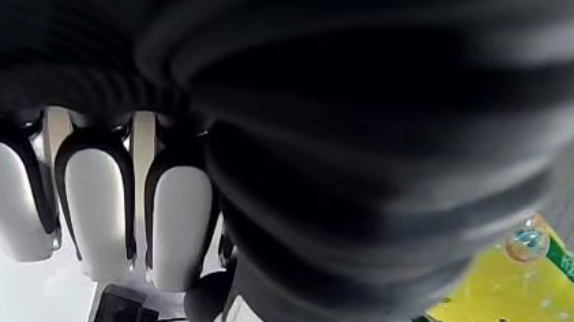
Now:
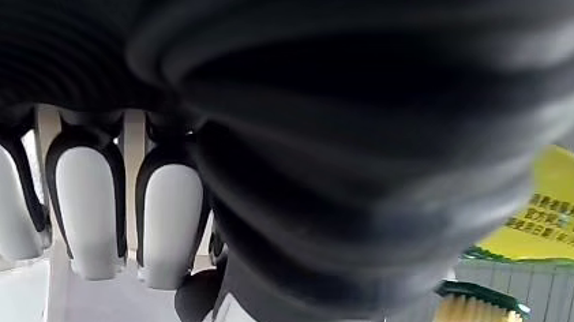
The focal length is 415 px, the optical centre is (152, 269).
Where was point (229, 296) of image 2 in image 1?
on the gripper
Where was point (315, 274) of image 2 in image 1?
on the gripper
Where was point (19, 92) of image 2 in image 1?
on the gripper
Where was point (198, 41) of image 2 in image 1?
on the gripper
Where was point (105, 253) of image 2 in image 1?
moved
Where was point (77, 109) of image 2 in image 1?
on the gripper
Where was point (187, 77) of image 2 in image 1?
on the gripper
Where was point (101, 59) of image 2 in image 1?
on the gripper
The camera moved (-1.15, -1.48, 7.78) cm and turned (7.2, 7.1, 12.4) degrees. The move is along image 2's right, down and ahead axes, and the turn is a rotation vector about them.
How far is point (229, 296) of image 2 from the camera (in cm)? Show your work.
Match in image 1: it moves with the camera, so can't triangulate
Depth ≈ 9.6 cm
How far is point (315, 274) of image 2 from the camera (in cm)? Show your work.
Match in image 1: it moves with the camera, so can't triangulate
Depth ≈ 7.1 cm
